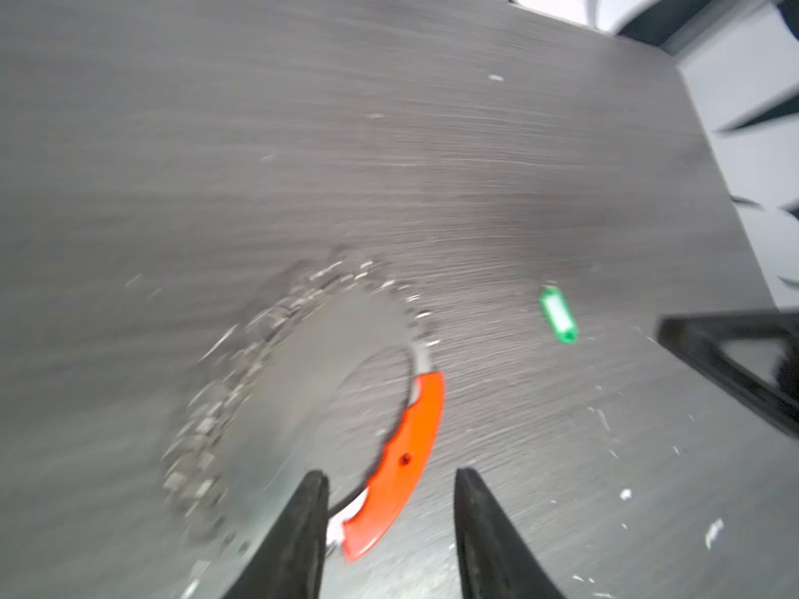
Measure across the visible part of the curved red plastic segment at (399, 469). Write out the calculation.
True size ≈ 2.8 cm
Endpoints: (382, 461), (419, 479)
Apparent size = √((419 - 382)² + (479 - 461)²) = 41 px
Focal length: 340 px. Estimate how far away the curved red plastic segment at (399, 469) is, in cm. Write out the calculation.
Distance from the camera = focal length × true size / apparent size = 340 × 2.8 / 41 = 23.2 cm
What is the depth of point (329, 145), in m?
0.268
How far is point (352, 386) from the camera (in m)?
0.228
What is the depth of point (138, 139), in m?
0.217
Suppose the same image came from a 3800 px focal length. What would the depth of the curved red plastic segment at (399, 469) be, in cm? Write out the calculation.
Distance from the camera = focal length × true size / apparent size = 3800 × 2.8 / 41 = 259.5 cm
